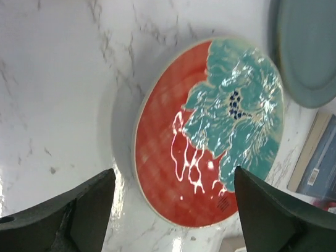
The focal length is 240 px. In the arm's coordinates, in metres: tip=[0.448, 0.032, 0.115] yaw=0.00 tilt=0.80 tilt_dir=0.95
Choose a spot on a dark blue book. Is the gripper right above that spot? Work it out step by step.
Dark blue book: pixel (330, 160)
Spot straight below the gripper: (119, 139)
Offset right in the image: about 0.392 m
Offset up in the image: about -0.089 m
Image right, in the arm's axes = (cos(yaw), sin(yaw)) = (cos(0.00), sin(0.00)) = (1.000, 0.000)
Image up, in the arm's axes = (-sin(yaw), cos(yaw)) = (0.000, 1.000)
Move = offset right * image right + offset up * image up = 0.392 * (1.000, 0.000) + (-0.089) * (0.000, 1.000) = (0.392, -0.089) m
Goal = tip + move = (0.448, 0.032) + (0.392, -0.089) = (0.840, -0.057) m
Distance to move = sqrt(0.392^2 + (-0.089)^2) = 0.402 m
Lined up (within 0.02 m)? 0.402 >= 0.02, so no
